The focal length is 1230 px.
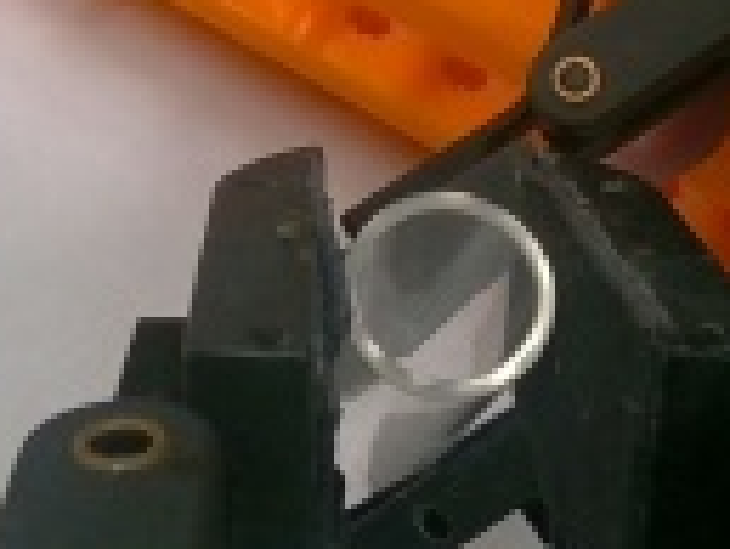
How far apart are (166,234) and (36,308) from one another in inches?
1.17

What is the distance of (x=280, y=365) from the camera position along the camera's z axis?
7.9 cm

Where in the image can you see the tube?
(432, 387)

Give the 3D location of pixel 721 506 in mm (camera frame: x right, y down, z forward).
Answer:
(23, 15, 81)

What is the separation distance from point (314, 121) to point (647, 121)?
0.438 feet

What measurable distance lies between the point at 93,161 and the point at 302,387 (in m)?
0.166

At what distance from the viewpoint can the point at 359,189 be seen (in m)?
0.251

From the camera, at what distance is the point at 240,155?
9.73 inches

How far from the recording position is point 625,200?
0.100m

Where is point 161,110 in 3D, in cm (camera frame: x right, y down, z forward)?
(-4.2, -3.3, 24.7)

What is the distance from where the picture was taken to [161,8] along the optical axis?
0.264 m

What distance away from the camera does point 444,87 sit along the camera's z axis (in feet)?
0.800

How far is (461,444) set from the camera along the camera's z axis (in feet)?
0.353

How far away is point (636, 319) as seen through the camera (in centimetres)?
8.2
